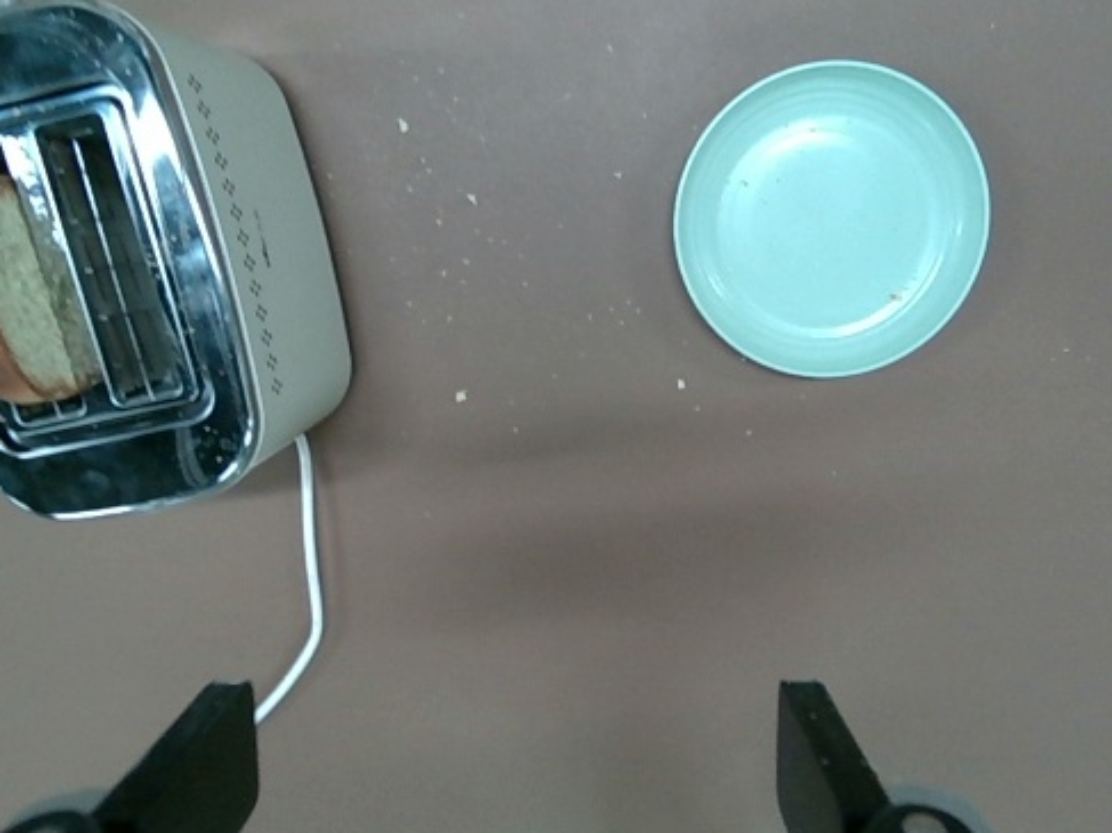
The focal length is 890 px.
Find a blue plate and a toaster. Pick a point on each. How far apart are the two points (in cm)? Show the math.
Blue plate: at (834, 190), depth ≈ 56.8 cm
Toaster: at (149, 151), depth ≈ 41.1 cm
Offset across the image ≈ 36.5 cm
Depth offset = 56.8 − 41.1 = 15.7 cm
Straight-line distance = √(offset across the image² + depth offset²) = √(36.5² + 15.7²) = 39.7 cm
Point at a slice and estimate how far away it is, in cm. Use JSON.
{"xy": [17, 320], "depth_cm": 39.3}
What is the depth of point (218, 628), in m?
0.65
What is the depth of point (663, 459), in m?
0.61
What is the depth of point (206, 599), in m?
0.65
